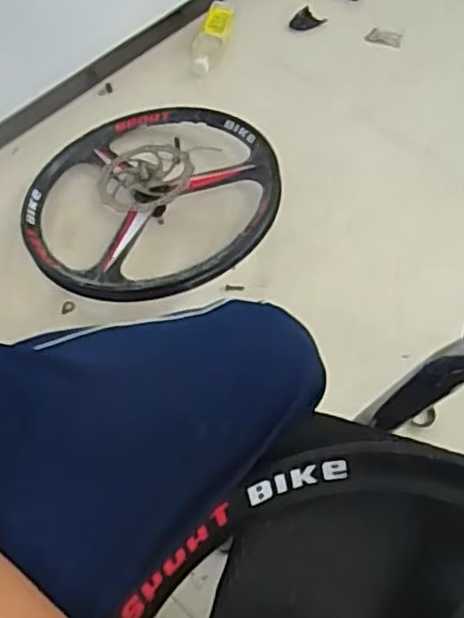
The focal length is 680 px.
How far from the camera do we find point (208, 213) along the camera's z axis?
1.236m

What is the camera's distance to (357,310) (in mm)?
1278

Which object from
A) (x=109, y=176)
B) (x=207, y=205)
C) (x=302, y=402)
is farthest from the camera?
(x=207, y=205)

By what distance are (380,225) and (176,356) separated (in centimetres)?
77.3

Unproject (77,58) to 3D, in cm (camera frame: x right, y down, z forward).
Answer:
(-28.9, -47.1, 126.9)

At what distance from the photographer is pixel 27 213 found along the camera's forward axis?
110.0 centimetres

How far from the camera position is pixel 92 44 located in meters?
1.308

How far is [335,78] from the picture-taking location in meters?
1.325

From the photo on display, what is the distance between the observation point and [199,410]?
49.2cm

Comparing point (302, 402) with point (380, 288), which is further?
point (380, 288)

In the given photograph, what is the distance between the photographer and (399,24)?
1.357 meters

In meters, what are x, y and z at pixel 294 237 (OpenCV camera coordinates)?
(0.113, -0.129, 1.221)

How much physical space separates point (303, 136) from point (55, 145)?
1.470 feet

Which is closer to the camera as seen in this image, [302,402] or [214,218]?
[302,402]

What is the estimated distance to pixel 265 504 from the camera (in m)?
0.488

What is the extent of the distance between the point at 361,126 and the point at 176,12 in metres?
0.472

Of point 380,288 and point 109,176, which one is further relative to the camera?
point 380,288

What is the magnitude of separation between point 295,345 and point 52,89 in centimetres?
91.6

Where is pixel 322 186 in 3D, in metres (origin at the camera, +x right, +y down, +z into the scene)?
(0.163, -0.220, 1.217)

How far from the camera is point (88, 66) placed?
1.286m

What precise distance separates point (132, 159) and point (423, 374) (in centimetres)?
79.1

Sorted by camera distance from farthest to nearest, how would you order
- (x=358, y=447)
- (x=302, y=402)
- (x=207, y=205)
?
(x=207, y=205)
(x=302, y=402)
(x=358, y=447)

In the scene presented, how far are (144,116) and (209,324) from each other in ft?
2.582
